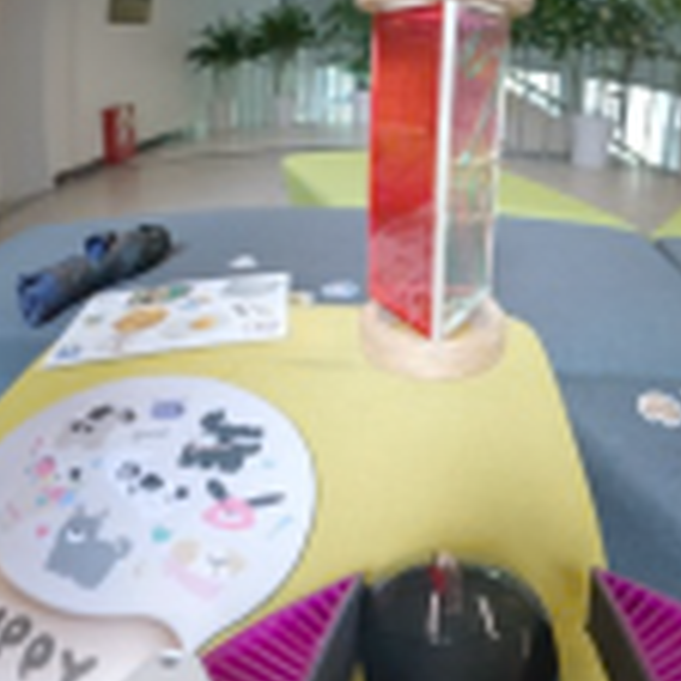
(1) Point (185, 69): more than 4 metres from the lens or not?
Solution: Yes
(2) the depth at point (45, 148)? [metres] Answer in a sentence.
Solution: It's about 4.06 metres away.
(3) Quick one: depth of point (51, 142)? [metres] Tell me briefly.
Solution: About 4.09 metres.
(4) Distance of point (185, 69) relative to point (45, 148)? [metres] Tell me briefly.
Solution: Around 2.34 metres, point to point.
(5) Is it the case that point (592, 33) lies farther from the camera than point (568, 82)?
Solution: No
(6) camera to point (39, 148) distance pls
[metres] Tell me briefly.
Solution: 4.07 metres from the camera.
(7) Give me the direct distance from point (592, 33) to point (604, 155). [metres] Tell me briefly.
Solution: Looks like 1.05 metres.
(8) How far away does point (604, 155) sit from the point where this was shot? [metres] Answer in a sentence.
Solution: It's about 3.77 metres away.
